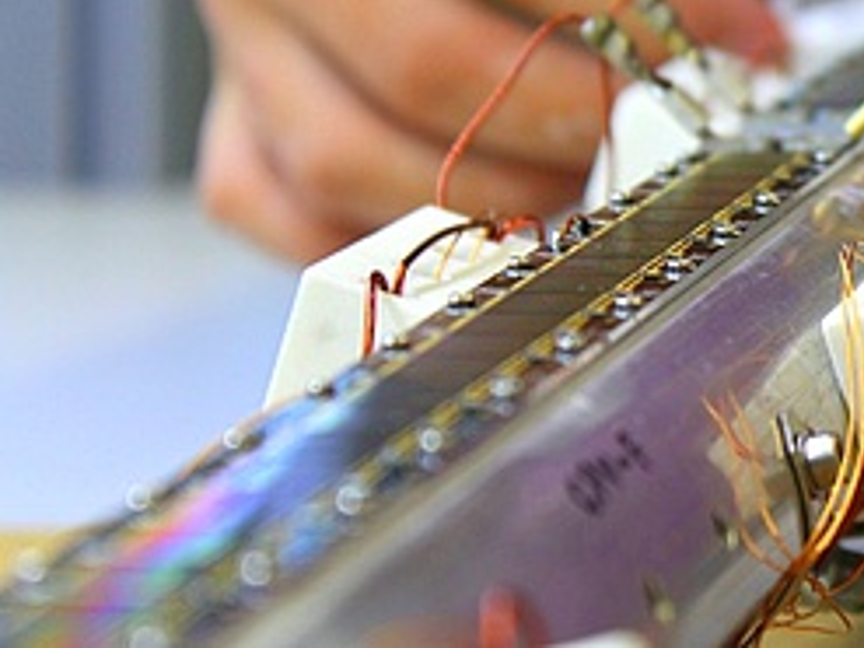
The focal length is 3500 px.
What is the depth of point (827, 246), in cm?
42.9
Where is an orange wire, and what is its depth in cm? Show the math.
Pixel: (494, 99)
Edges: (435, 201), (568, 12)
Size in the image = √((568 − 435)² + (201 − 12)²) = 231 px
Physical size ≈ 3.1 cm
Depth = focal length × physical size / size in the image = 3500 × 3.1 / 231 = 47.0 cm
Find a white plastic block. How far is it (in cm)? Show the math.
Pixel: (397, 313)
Edges: (271, 373), (533, 239)
Size in the image = √((533 − 271)² + (373 − 239)²) = 294 px
Physical size ≈ 3.4 cm
Depth = focal length × physical size / size in the image = 3500 × 3.4 / 294 = 40.5 cm
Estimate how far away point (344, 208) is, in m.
0.621
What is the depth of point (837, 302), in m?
0.419
